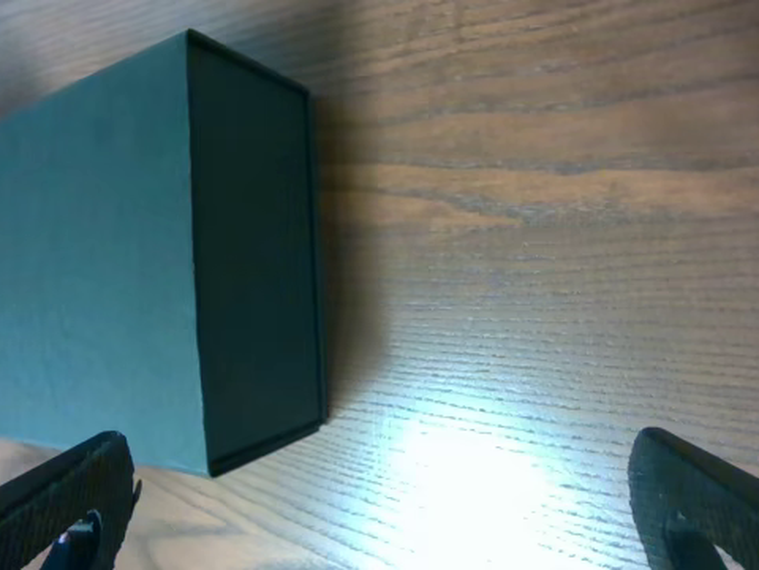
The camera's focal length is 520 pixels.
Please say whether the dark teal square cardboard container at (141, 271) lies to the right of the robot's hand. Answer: No
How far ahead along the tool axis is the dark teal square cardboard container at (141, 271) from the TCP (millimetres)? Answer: Around 128 millimetres
